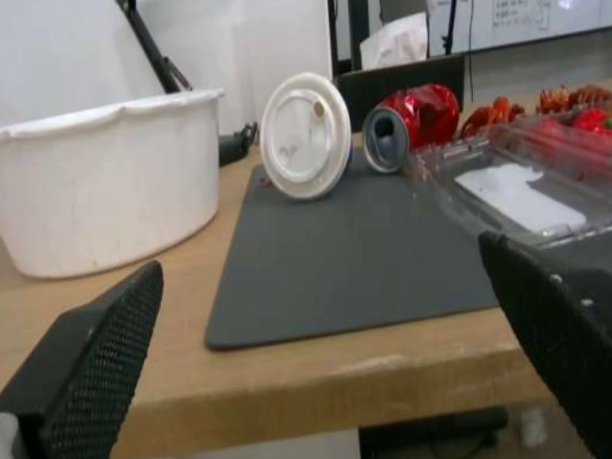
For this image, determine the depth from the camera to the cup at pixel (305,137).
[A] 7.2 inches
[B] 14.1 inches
[B] 14.1 inches
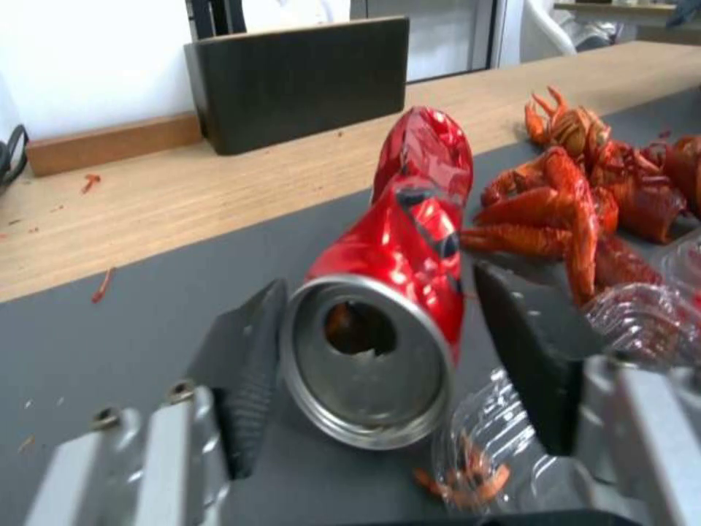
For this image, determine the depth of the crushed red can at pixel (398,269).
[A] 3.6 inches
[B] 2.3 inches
[A] 3.6 inches
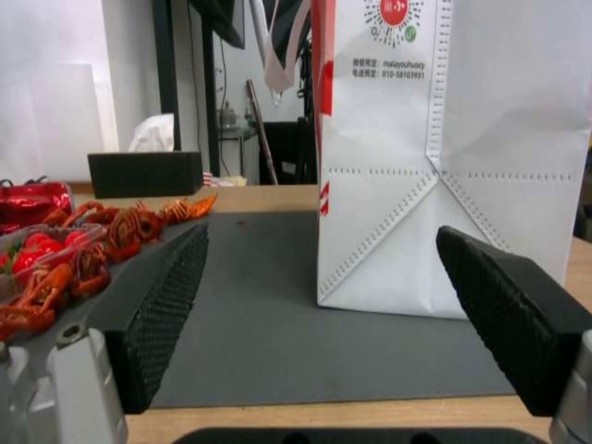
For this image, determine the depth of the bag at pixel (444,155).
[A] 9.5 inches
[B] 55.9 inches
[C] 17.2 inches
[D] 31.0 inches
[A] 9.5 inches
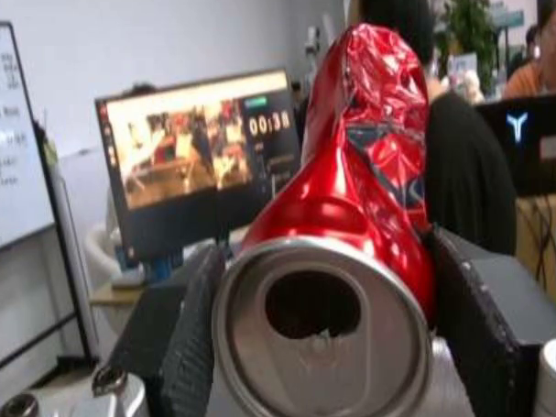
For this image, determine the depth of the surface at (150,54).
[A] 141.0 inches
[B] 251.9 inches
[A] 141.0 inches
